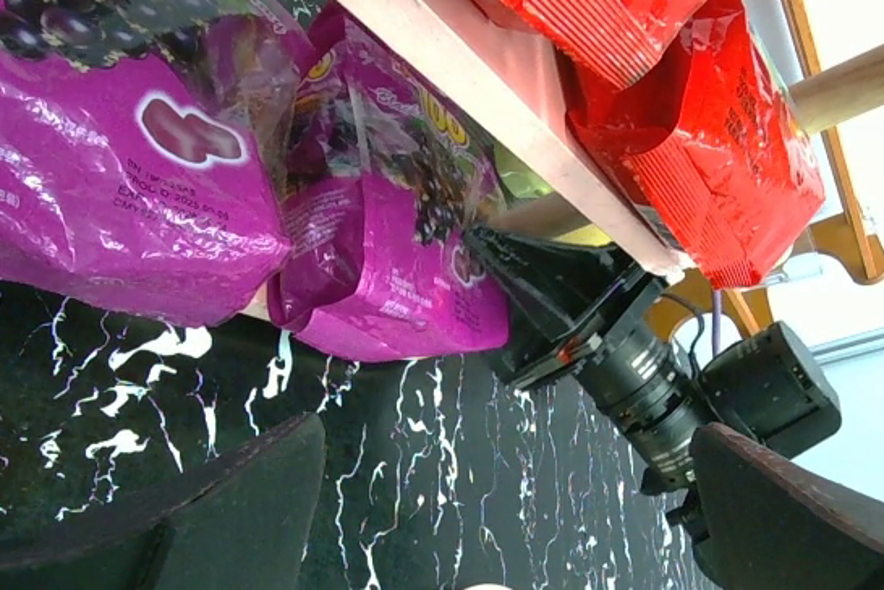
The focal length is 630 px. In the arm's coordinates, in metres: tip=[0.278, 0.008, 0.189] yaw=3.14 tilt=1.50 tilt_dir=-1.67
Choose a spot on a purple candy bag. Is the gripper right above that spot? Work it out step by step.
Purple candy bag: pixel (381, 282)
Going straight down, the gripper lands at: (107, 547)
Error right in the picture ≈ 0.032 m
Error up in the picture ≈ 0.109 m
Picture right, in the arm's axes = (cos(yaw), sin(yaw)) = (cos(3.14), sin(3.14)) = (-1.000, 0.002)
Picture up, in the arm's axes = (-sin(yaw), cos(yaw)) = (-0.002, -1.000)
Move = error right × picture right + error up × picture up = 0.032 × (-1.000, 0.002) + 0.109 × (-0.002, -1.000) = (-0.032, -0.109) m
New position = tip + move = (0.278, 0.008) + (-0.032, -0.109) = (0.246, -0.101) m
Distance to move = √((-0.032)² + (-0.109)²) = 0.114 m
Lined up (within 0.02 m)? 0.114 ≥ 0.02, so no
